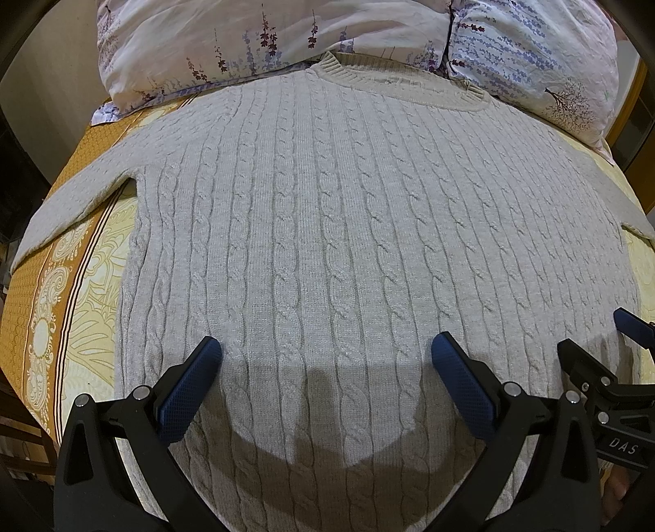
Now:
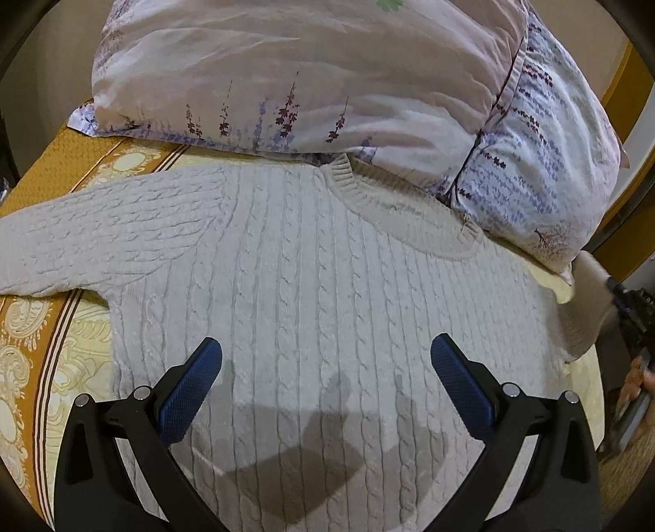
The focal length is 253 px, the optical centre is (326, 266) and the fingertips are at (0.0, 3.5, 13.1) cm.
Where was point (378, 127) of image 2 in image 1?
[346, 22]
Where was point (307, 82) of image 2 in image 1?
[274, 8]
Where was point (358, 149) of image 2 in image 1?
[338, 44]
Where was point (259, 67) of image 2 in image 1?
[232, 11]
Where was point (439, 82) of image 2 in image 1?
out of view
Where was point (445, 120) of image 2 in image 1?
[406, 4]
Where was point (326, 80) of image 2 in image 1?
[289, 2]
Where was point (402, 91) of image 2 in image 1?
out of view
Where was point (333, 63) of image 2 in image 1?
out of view
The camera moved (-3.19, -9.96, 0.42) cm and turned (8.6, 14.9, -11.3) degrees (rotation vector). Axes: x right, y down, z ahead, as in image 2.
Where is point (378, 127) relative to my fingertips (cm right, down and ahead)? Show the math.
Same point in image 1: (346, 22)
Lens distortion: too large to triangulate
Depth: about 22.4 cm
Right of the camera: about 5.2 cm
Down from the camera: about -14.1 cm
From the fingertips = (right, down, depth) - fingertips = (5.2, -14.1, 22.4) - (0.0, 3.5, 13.1) = (5.2, -17.6, 9.3) cm
Between the fingers? no
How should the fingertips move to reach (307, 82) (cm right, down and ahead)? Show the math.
Same point in image 1: (274, 8)
Lens distortion: too large to triangulate
Depth: about 18.2 cm
Right of the camera: about -1.7 cm
Down from the camera: about -16.5 cm
From the fingertips = (right, down, depth) - fingertips = (-1.7, -16.5, 18.2) - (0.0, 3.5, 13.1) = (-1.7, -20.0, 5.1) cm
Between the fingers? no
